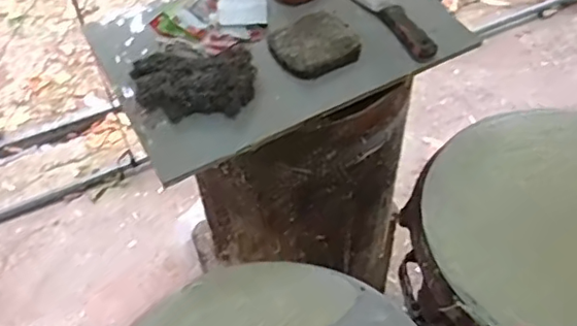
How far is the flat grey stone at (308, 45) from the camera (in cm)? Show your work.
Edge pixels: (277, 62), (351, 28)
Physical span: about 11.4 cm
Span in the image = sqrt((351 - 277)^2 + (62 - 28)^2) = 81 px
Focal length: about 600 px
Depth = focal length * physical span / span in the image = 600 * 11.4 / 81 = 84.4 cm
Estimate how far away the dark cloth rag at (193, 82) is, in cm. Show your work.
Edge pixels: (134, 83), (256, 70)
Physical span: about 16.5 cm
Span in the image = sqrt((256 - 134)^2 + (83 - 70)^2) = 123 px
Depth = focal length * physical span / span in the image = 600 * 16.5 / 123 = 80.5 cm
